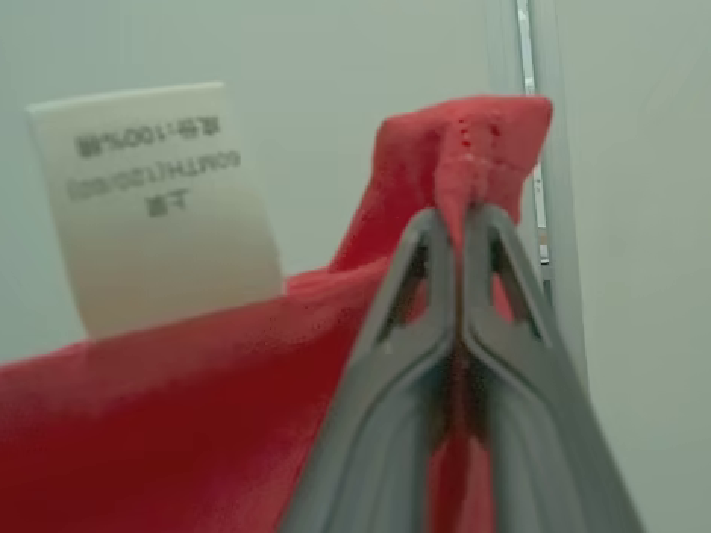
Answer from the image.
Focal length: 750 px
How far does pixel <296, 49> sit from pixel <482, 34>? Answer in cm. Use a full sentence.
A string stretched from pixel <482, 34> to pixel <296, 49> would measure 23.1 centimeters.
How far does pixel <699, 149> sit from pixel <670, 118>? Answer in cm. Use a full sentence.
A string stretched from pixel <670, 118> to pixel <699, 149> would measure 4.2 centimeters.
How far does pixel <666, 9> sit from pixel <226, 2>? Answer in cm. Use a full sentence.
A string stretched from pixel <226, 2> to pixel <666, 9> would measure 53.0 centimeters.
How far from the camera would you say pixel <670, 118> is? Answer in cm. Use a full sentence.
In camera coordinates, pixel <670, 118> has a depth of 71.9 centimeters.
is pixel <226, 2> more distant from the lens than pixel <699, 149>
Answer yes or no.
yes
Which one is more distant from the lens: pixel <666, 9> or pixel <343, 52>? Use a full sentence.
As for pixel <666, 9> and pixel <343, 52>, the farther away is pixel <343, 52>.
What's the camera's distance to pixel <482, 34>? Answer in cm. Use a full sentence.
The distance between the camera and pixel <482, 34> comes out to 79.4 centimeters.
